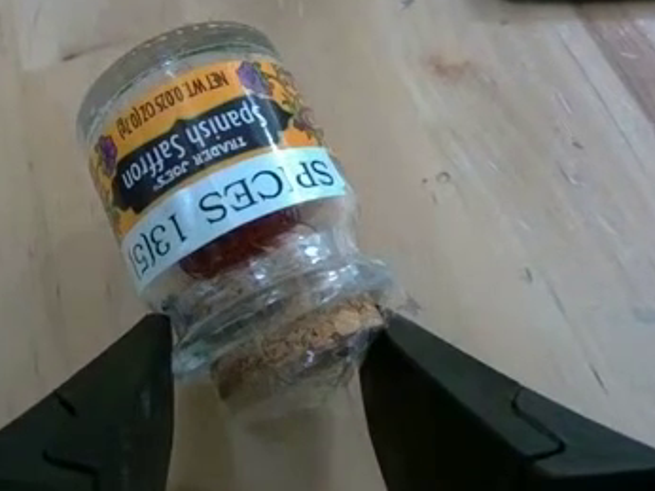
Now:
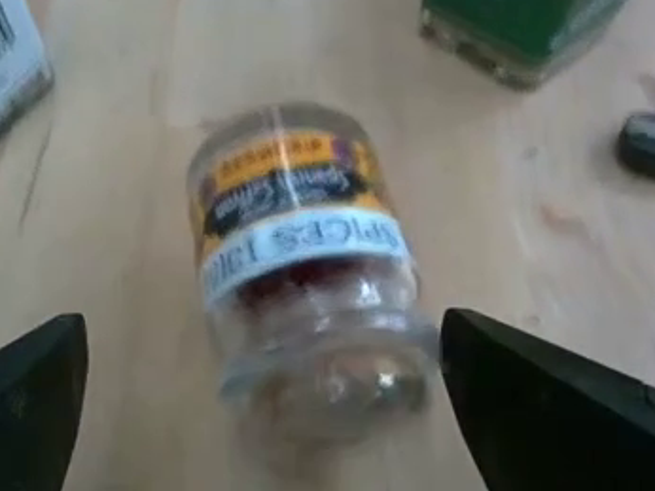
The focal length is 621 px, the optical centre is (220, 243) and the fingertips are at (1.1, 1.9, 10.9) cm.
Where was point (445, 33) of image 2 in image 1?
out of view
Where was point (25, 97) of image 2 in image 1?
out of view
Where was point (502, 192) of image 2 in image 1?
[388, 54]
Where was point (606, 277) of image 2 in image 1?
[505, 115]
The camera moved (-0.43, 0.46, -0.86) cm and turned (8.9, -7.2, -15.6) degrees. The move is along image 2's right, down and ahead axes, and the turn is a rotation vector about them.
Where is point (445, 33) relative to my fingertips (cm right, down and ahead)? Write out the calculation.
Same point in image 1: out of view, so can't triangulate
Estimated depth ~ 18.0 cm
Right of the camera = (x - centre x) * depth / focal length = (445 - 220) * 18.0 / 621 = 6.5 cm
Down from the camera = (y - centre y) * depth / focal length = (33 - 243) * 18.0 / 621 = -6.1 cm
Offset = (right, down, depth) - fingertips = (6.5, -6.1, 18.0) - (1.1, 1.9, 10.9) = (5.4, -8.0, 7.1) cm
Between the fingers? no
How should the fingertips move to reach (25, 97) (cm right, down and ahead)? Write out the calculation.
Same point in image 1: out of view, so can't triangulate
Estimated depth ~ 18.1 cm
Right of the camera = (x - centre x) * depth / focal length = (25 - 220) * 18.1 / 621 = -5.7 cm
Down from the camera = (y - centre y) * depth / focal length = (97 - 243) * 18.1 / 621 = -4.3 cm
Offset = (right, down, depth) - fingertips = (-5.7, -4.3, 18.1) - (1.1, 1.9, 10.9) = (-6.8, -6.2, 7.2) cm
Between the fingers? no
